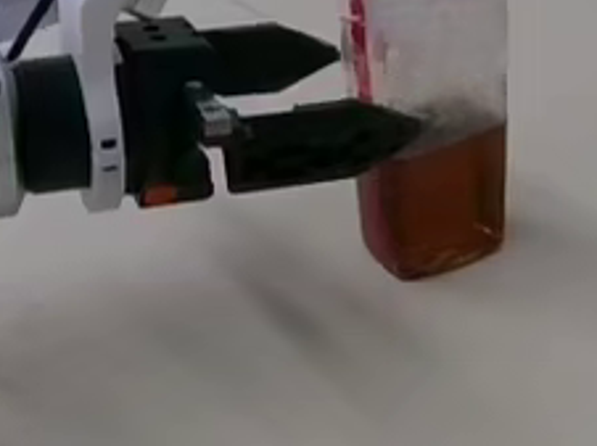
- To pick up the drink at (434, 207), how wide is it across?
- 5.8 cm
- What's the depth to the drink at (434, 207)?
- 40.3 cm
